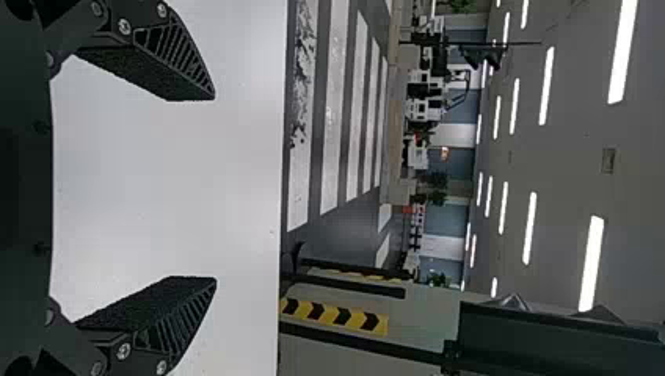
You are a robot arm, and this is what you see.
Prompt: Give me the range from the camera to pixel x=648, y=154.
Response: 9.2 feet

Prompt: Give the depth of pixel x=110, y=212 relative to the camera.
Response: 1.0 feet

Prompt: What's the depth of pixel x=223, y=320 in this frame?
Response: 1.5 feet

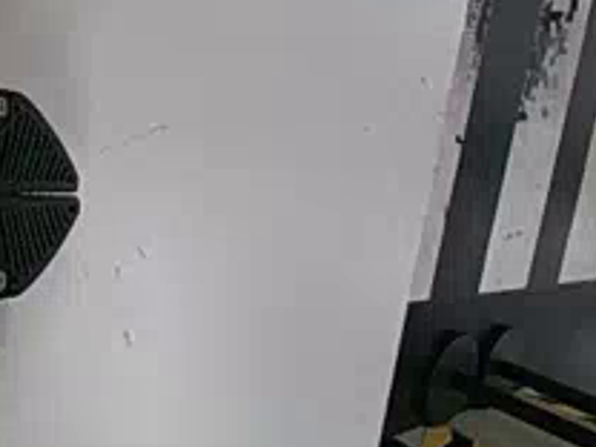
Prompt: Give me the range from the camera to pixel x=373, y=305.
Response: 1.3 feet

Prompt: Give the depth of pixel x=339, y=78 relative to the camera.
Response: 1.1 feet

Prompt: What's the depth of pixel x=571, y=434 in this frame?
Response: 6.2 feet

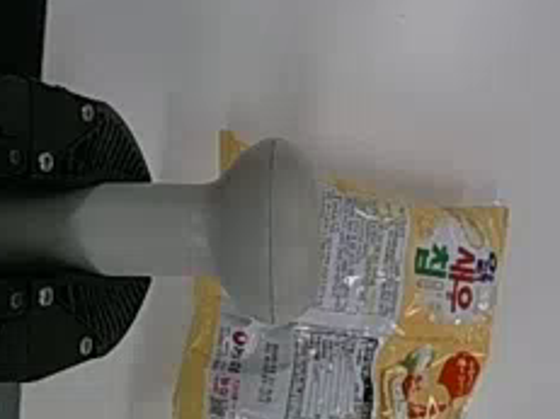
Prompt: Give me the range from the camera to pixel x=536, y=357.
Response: 1.6 feet

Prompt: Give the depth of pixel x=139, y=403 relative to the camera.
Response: 1.1 feet

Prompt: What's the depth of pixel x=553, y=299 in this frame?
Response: 1.6 feet

